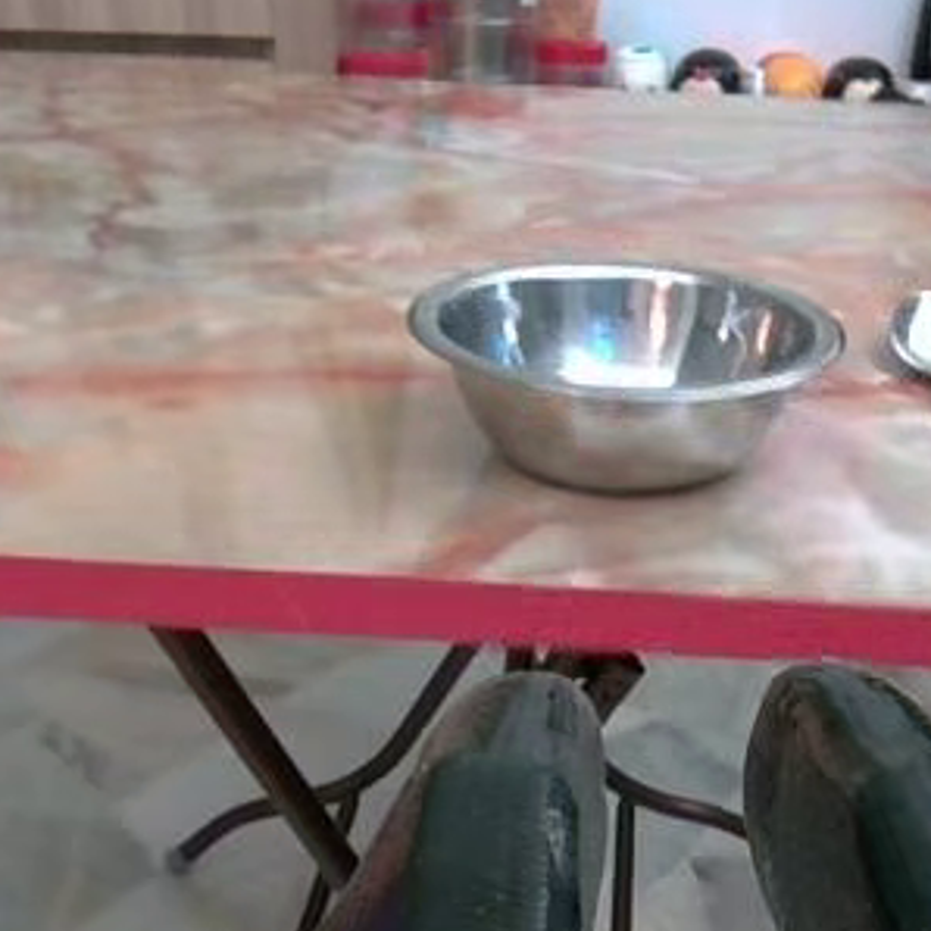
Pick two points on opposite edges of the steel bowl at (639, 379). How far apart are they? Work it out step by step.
Physical size ≈ 9.3 cm
Endpoints: (457, 379), (807, 379)
Size in the image = 807 − 457 = 350 px
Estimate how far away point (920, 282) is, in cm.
55.6
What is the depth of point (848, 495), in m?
0.35
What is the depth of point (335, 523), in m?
0.33
